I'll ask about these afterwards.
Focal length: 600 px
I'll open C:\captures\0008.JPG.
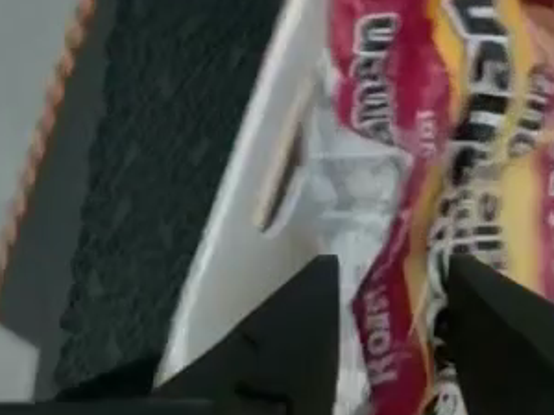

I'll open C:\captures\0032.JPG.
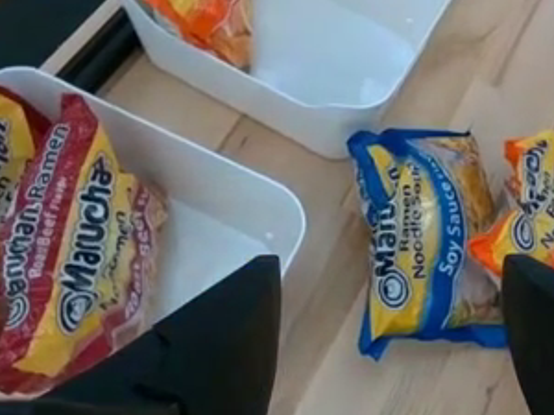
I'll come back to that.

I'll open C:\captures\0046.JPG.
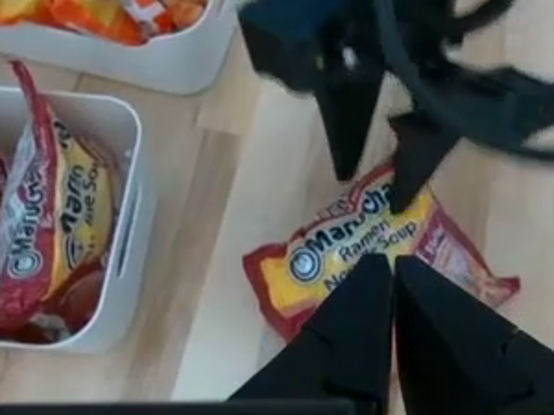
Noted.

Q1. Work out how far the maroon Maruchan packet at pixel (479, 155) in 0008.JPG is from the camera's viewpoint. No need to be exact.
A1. I'd say 10 cm.

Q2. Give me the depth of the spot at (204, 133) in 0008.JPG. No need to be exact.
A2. The camera is 55 cm from the spot at (204, 133) in 0008.JPG.

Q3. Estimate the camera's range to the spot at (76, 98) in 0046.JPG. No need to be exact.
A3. Depth: 34 cm.

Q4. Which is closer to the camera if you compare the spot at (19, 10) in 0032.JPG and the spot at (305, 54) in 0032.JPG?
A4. It's the spot at (305, 54) in 0032.JPG.

